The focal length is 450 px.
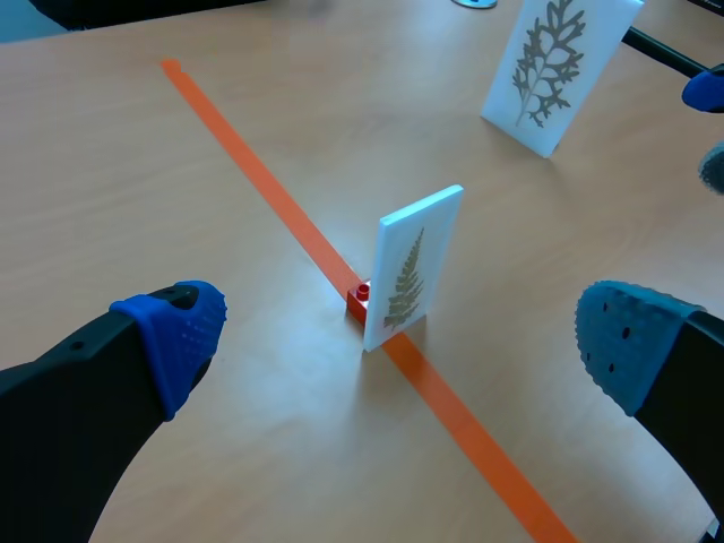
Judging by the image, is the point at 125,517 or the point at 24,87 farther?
the point at 24,87

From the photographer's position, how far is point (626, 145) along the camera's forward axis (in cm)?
43.4

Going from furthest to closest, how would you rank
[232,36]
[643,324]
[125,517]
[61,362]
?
[232,36], [125,517], [643,324], [61,362]

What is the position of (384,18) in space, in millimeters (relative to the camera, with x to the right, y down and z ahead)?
(21, -308, 519)

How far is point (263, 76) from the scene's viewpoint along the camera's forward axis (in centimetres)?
43.3

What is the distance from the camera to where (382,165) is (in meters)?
0.38

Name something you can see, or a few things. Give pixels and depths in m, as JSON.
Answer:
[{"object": "red brick", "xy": [359, 295], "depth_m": 0.291}]

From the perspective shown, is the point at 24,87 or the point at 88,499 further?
the point at 24,87

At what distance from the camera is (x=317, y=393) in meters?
0.27

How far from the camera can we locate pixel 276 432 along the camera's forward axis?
0.25 metres

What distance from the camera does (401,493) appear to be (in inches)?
9.45

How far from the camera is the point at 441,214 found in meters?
0.22

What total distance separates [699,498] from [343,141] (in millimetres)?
355

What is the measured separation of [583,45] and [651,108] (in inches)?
7.05

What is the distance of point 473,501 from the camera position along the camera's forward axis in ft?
0.79

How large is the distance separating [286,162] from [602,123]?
1.056 feet

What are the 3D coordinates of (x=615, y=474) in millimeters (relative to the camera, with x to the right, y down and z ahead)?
(146, 114, 257)

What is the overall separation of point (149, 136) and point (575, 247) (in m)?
0.36
